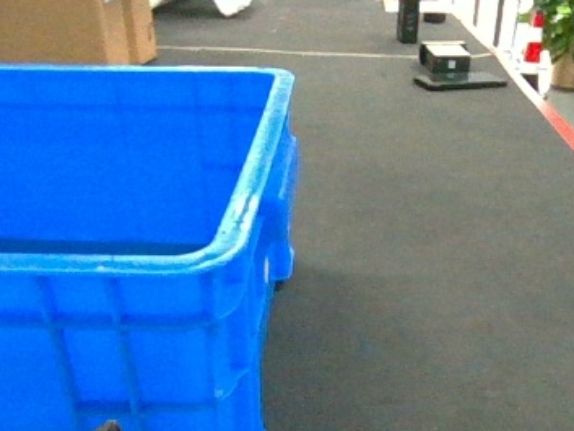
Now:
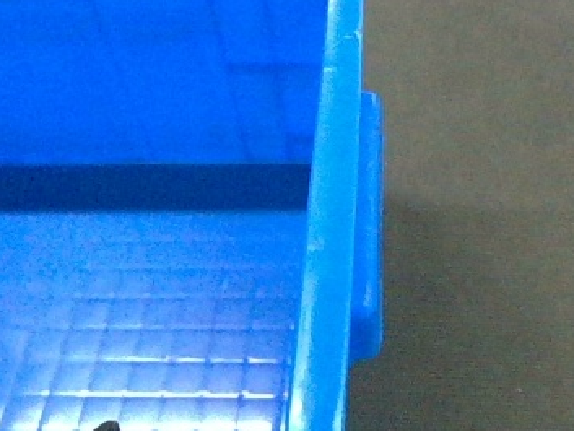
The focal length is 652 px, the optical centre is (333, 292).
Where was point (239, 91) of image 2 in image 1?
[209, 181]
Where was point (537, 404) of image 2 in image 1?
[408, 370]
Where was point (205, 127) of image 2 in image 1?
[182, 210]
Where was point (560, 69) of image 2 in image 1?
[435, 212]
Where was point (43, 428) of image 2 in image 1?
hidden
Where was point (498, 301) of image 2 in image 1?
[384, 320]
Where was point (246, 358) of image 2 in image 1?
hidden
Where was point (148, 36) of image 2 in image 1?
[154, 138]
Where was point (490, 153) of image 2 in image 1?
[384, 250]
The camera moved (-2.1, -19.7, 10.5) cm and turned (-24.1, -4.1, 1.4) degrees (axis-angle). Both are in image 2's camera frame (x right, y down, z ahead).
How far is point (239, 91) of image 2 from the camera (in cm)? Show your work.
In image 1: (209, 181)
Lens distortion: small
Without the rotation = (209, 181) rotated by (24.1, 4.1, -1.4) degrees = (232, -137)
Disparity in y = -137 − 91 = -228 px
Pixels from centre = -137 − 292 = -429 px
Depth = (focal length × move down − pixels from centre × move ahead) / disparity = (652 × (-19.7) − (-429) × 10.5) / (-228) = (-12844.4 − (-4504.5)) / (-228) = -8339.9 / (-228) = 36.6 cm
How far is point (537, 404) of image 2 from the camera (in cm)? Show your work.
In image 1: (408, 370)
Lens distortion: small
Without the rotation = (408, 370) rotated by (24.1, 4.1, -1.4) degrees = (459, 86)
Disparity in y = 86 − 404 = -318 px
Pixels from centre = 86 − 292 = -206 px
Depth = (focal length × move down − pixels from centre × move ahead) / disparity = (652 × (-19.7) − (-206) × 10.5) / (-318) = (-12844.4 − (-2163)) / (-318) = -10681.4 / (-318) = 33.6 cm
